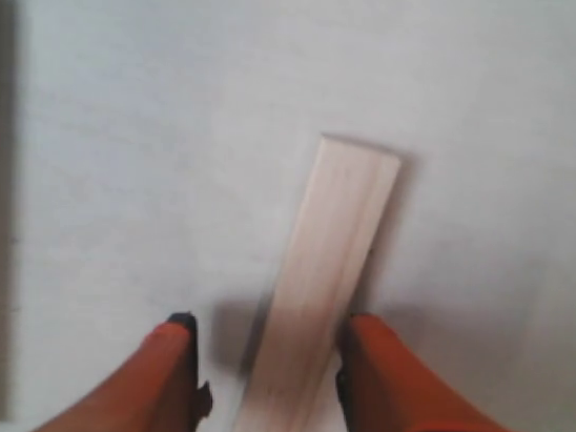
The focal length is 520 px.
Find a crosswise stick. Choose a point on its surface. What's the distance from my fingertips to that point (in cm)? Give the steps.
Where the fingertips would meet: pixel (275, 352), depth: about 12.0 cm
Crosswise stick: pixel (352, 180), depth: about 11.8 cm
Forward = object depth - fingertip depth = 11.8 - 12.0 = -0.2 cm
Right of the fingertips: about 1.8 cm
Down from the fingertips: about -4.0 cm
Straight-line distance = sqrt(forward^2 + right^2 + down^2) = sqrt((-0.2)^2 + 1.8^2 + (-4.0)^2) = 4.4 cm
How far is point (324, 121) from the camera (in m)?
0.117
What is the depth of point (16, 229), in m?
0.125
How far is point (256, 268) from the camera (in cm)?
12.9
